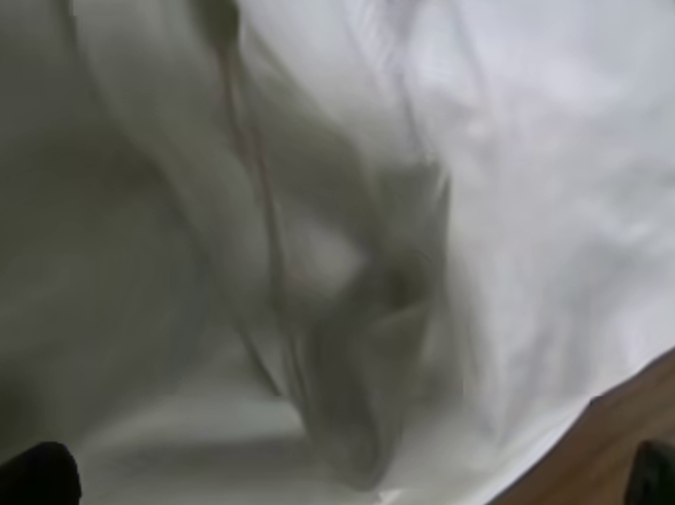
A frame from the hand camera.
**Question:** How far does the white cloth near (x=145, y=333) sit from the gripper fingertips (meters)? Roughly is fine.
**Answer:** It measures 0.05 meters.

